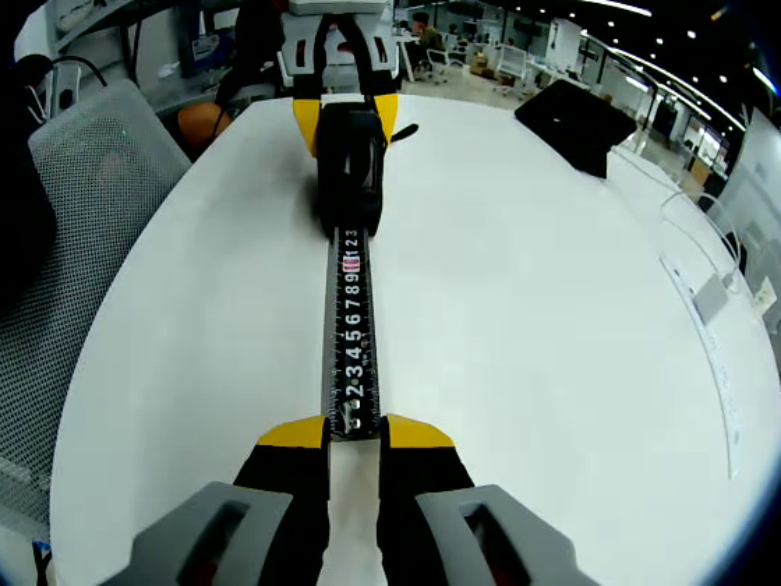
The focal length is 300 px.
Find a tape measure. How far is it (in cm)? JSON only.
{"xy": [350, 352], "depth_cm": 14.3}
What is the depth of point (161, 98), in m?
0.990
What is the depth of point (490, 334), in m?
0.162
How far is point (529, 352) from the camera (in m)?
0.153
